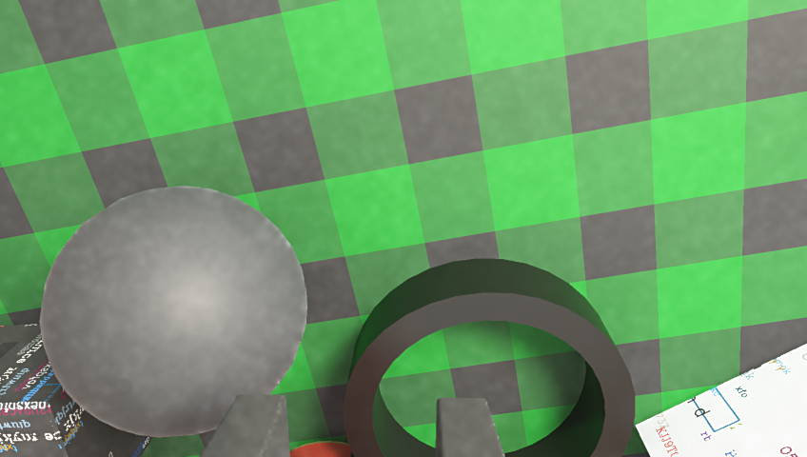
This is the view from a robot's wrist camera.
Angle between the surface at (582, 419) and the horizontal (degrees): 90 deg
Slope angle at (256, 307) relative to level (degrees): 61 deg
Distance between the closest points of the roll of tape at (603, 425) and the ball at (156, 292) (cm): 2.0 cm
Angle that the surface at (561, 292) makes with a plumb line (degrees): 0 deg
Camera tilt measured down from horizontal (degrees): 68 deg
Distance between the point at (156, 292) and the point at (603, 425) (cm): 14.3 cm
